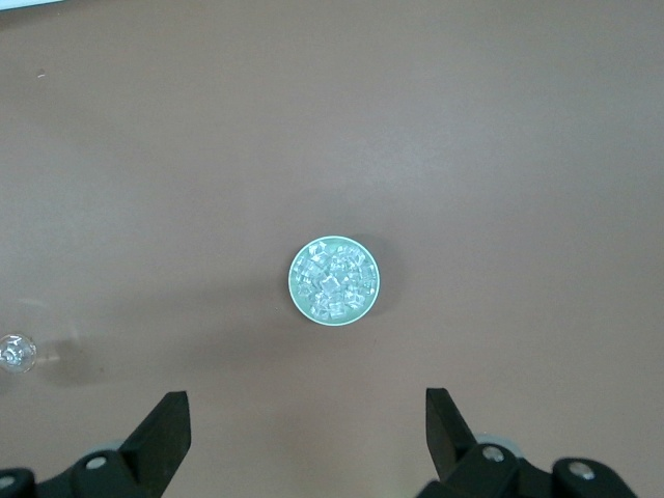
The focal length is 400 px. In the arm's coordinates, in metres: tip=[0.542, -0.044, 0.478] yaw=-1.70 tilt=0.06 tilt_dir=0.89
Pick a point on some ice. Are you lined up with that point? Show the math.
Ice: at (332, 280)
Where the gripper would land: (339, 265)
Gap right in the picture ≈ -0.012 m
Gap up in the picture ≈ -0.023 m
Picture right, in the arm's axes = (cos(yaw), sin(yaw)) = (cos(-1.70), sin(-1.70)) = (-0.129, -0.992)
Picture up, in the arm's axes = (-sin(yaw), cos(yaw)) = (0.992, -0.129)
Move = gap right × picture right + gap up × picture up = -0.012 × (-0.129, -0.992) + (-0.023) × (0.992, -0.129) = (-0.021, 0.015) m
Goal = tip + move = (0.542, -0.044) + (-0.021, 0.015) = (0.521, -0.029) m
Length of the move = √((-0.021)² + 0.015²) = 0.026 m
Lined up (within 0.02 m)? 0.026 ≥ 0.02, so no
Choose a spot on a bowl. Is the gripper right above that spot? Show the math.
Bowl: at (296, 296)
Where the gripper would land: (339, 265)
Gap right in the picture ≈ -0.066 m
Gap up in the picture ≈ -0.045 m
Picture right, in the arm's axes = (cos(yaw), sin(yaw)) = (cos(-1.70), sin(-1.70)) = (-0.129, -0.992)
Picture up, in the arm's axes = (-sin(yaw), cos(yaw)) = (0.992, -0.129)
Move = gap right × picture right + gap up × picture up = -0.066 × (-0.129, -0.992) + (-0.045) × (0.992, -0.129) = (-0.036, 0.071) m
Goal = tip + move = (0.542, -0.044) + (-0.036, 0.071) = (0.506, 0.027) m
Length of the move = √((-0.036)² + 0.071²) = 0.080 m
Lined up (within 0.02 m)? 0.080 ≥ 0.02, so no
